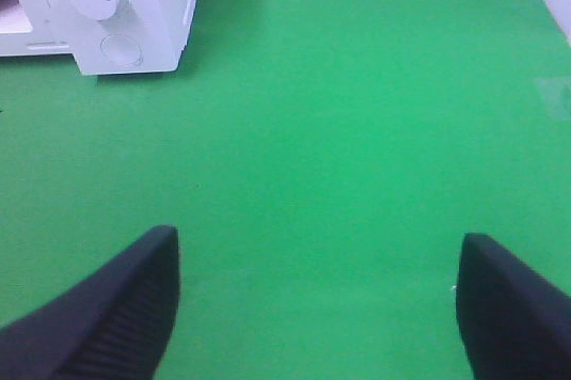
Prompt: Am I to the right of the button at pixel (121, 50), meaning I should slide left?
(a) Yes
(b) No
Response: a

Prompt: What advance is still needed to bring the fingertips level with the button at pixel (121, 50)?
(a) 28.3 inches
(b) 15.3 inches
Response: b

